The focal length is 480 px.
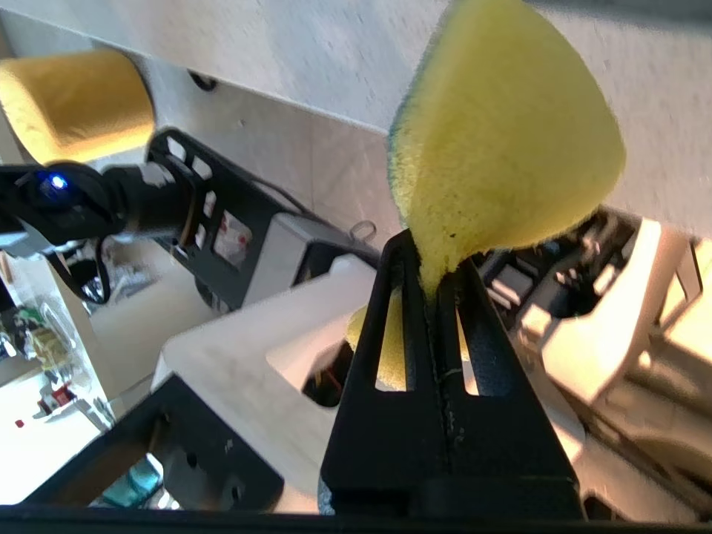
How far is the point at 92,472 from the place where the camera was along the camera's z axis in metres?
0.250

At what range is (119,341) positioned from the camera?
1676 millimetres

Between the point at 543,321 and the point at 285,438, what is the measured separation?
1.027 m

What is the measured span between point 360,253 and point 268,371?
0.717 feet

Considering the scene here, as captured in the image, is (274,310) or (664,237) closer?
(274,310)

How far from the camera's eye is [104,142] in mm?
2074

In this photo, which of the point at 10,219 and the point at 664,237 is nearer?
the point at 10,219

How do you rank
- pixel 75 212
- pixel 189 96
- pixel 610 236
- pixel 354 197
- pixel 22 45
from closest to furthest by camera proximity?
pixel 75 212 < pixel 610 236 < pixel 354 197 < pixel 189 96 < pixel 22 45

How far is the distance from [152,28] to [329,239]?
27.9 cm

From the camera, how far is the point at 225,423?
0.854 feet

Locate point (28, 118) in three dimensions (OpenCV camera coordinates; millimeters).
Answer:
(-1256, -571, 1879)

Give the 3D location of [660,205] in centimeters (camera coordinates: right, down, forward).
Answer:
(17.2, -3.5, 26.1)

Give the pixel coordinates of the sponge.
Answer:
[503, 133]

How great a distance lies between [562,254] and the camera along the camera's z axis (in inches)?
39.06

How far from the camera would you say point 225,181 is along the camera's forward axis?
563 millimetres

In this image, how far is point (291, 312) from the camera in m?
0.365

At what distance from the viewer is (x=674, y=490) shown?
1.163 ft

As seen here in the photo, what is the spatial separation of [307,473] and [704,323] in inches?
47.17
